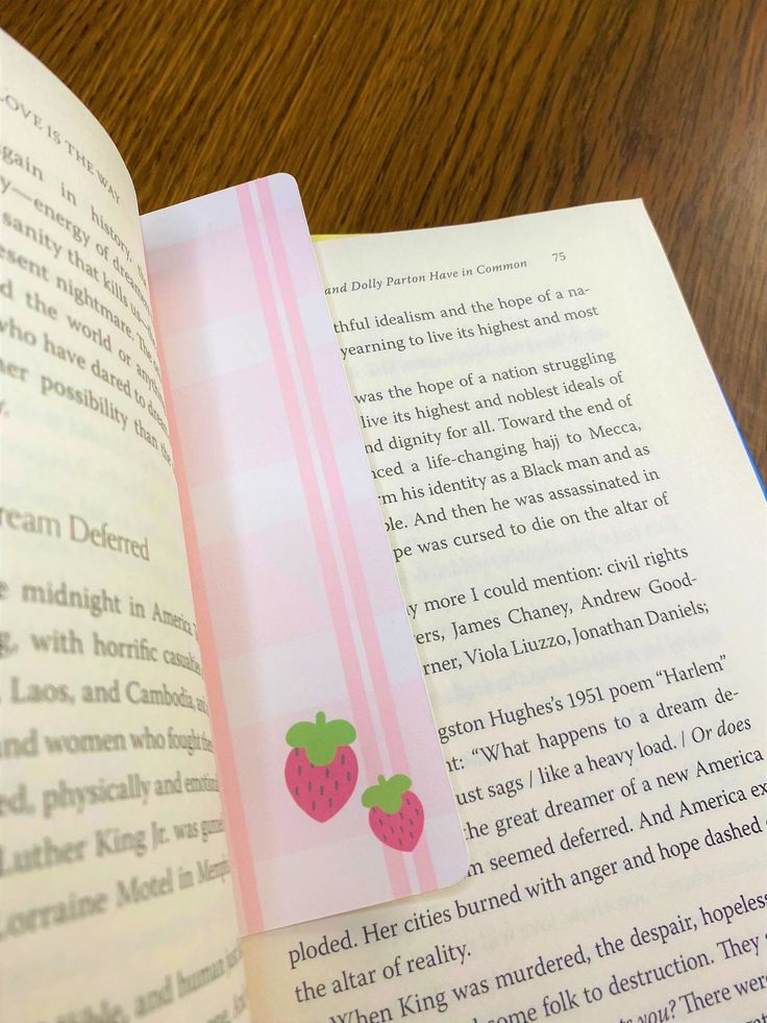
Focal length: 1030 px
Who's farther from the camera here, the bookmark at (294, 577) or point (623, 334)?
point (623, 334)
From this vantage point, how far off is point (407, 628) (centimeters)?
approx. 20.0 cm
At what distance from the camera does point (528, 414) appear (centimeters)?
approx. 22.5 cm
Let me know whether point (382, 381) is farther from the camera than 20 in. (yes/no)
no
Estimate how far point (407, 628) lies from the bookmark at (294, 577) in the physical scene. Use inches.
approx. 1.0 in
